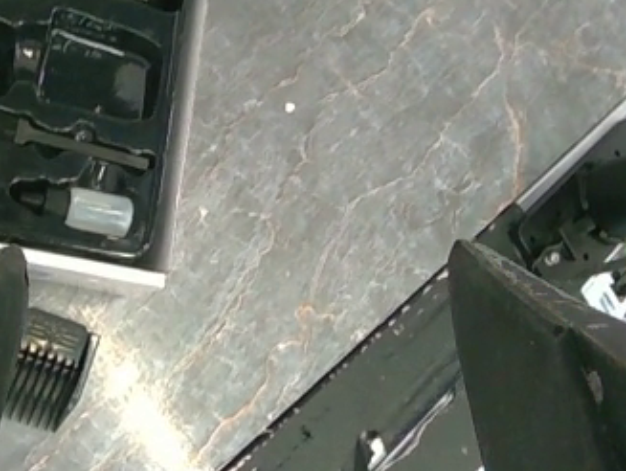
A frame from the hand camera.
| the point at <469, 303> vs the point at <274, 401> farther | the point at <274, 401> |
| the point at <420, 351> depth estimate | 20.2 inches |
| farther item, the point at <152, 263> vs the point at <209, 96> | the point at <209, 96> |
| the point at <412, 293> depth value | 20.5 inches |
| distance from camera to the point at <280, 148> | 19.0 inches |
